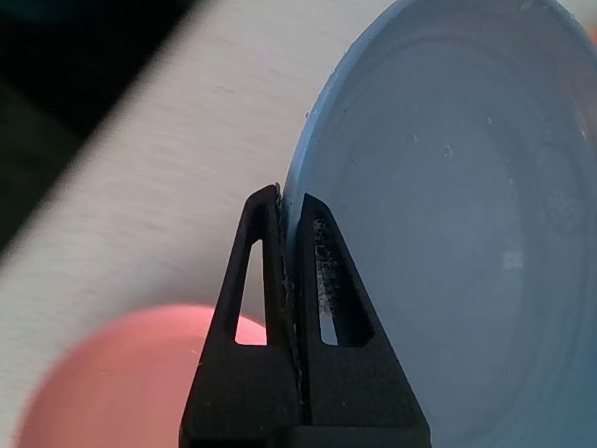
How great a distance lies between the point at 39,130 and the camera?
275 millimetres

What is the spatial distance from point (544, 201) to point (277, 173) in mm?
159

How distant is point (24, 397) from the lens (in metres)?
0.278

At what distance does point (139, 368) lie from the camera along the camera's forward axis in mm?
300

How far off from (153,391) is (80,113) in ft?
0.615

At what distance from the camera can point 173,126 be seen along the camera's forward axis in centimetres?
30.4

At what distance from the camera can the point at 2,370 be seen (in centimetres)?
27.2

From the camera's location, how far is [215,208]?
31.6 centimetres

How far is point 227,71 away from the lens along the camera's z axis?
0.313 meters

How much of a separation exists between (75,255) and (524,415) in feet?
0.853

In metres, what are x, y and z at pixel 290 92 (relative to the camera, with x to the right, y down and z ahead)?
(-0.006, -0.091, 0.328)

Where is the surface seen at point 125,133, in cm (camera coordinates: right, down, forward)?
(-11.2, -5.9, 29.4)

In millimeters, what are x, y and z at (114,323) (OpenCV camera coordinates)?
(-121, 65, 295)

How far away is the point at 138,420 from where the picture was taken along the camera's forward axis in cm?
29.9

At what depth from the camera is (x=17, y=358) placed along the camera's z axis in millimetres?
275

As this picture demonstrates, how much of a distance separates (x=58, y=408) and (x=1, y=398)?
42mm

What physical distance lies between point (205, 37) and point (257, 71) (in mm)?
41

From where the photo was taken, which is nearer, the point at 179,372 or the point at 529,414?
the point at 529,414

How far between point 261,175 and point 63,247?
138 mm
